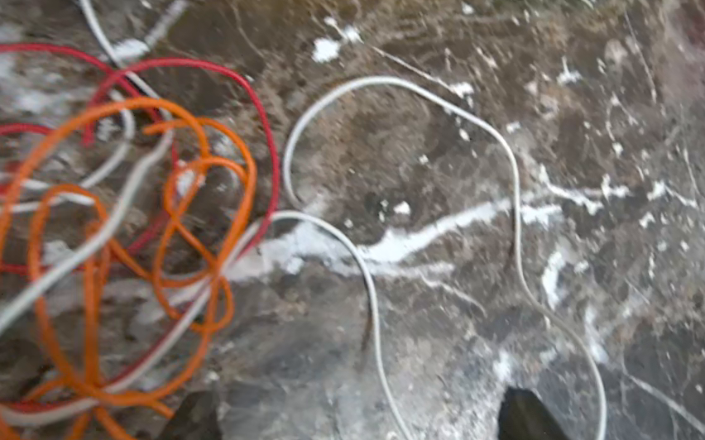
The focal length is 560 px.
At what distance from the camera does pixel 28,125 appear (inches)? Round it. 6 in
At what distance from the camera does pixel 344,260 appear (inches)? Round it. 7 in
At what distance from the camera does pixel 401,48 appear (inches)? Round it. 8 in
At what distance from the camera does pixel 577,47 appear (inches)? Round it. 9 in
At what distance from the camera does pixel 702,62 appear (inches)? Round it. 11 in
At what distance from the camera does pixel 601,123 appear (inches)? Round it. 9 in
